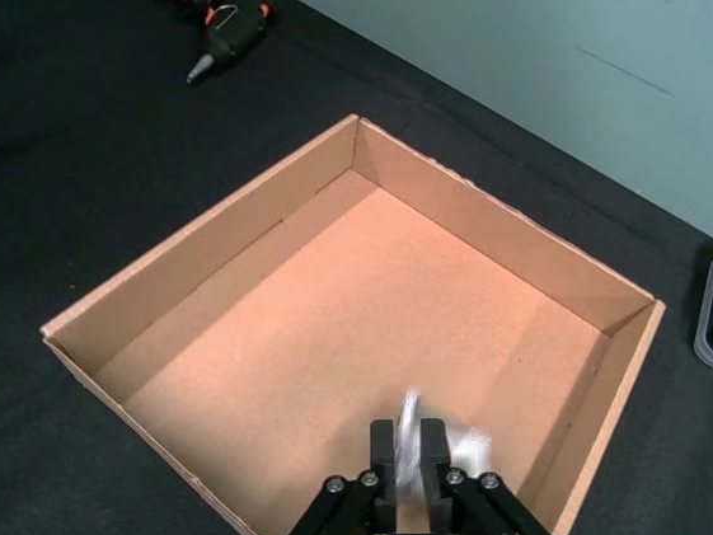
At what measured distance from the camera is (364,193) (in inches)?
12.41

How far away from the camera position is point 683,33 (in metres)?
0.499

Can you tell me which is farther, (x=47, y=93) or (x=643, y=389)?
(x=47, y=93)

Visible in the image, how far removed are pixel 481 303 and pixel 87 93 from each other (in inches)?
11.54

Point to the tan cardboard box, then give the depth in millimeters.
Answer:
(219,253), 258 millimeters

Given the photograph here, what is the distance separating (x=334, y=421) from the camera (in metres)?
0.227

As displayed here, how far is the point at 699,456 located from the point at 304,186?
25.0cm

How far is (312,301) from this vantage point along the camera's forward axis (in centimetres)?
26.3

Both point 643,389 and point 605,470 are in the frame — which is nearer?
point 605,470

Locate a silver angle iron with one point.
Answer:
[408,423]

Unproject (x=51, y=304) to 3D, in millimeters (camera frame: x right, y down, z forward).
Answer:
(-147, 18, 244)

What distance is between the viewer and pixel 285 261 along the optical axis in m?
0.276

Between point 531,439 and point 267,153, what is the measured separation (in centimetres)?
23.0

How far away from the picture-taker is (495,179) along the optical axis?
1.126 ft

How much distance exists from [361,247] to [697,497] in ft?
0.678

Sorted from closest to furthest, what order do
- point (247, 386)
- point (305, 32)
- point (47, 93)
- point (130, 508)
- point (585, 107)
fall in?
point (130, 508) < point (247, 386) < point (47, 93) < point (305, 32) < point (585, 107)

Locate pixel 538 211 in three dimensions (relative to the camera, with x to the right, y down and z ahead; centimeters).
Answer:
(12.1, -3.7, 33.1)

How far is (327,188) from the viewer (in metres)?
0.314

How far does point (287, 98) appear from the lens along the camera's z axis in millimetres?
364
